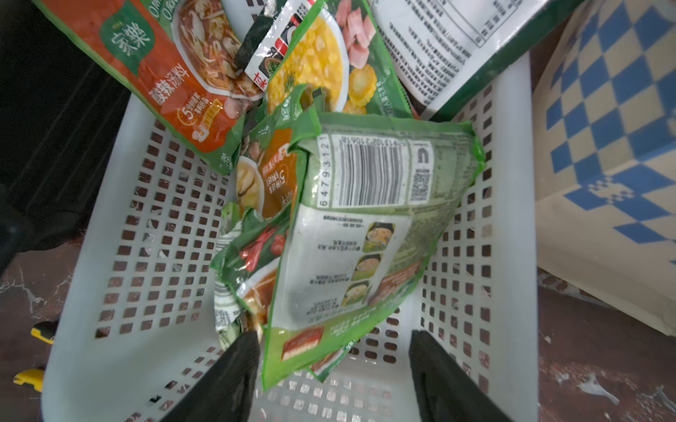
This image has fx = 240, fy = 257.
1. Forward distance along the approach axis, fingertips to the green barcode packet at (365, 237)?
Approximately 3.3 cm
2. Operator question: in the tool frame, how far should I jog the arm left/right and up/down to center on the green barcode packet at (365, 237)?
Right 1.5 cm and up 2.5 cm
